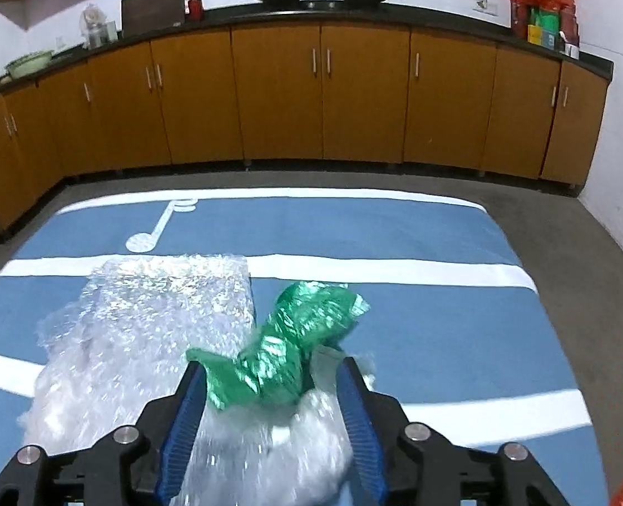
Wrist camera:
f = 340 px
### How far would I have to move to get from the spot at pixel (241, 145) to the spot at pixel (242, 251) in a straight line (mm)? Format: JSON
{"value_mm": 1375}

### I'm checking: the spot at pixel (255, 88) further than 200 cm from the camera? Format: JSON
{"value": false}

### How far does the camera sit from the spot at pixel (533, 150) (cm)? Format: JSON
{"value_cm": 143.6}

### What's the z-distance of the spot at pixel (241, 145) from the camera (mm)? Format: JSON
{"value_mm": 1541}

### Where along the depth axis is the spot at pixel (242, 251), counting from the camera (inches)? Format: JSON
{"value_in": 11.4}

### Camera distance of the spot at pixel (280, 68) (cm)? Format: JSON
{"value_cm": 131.8}

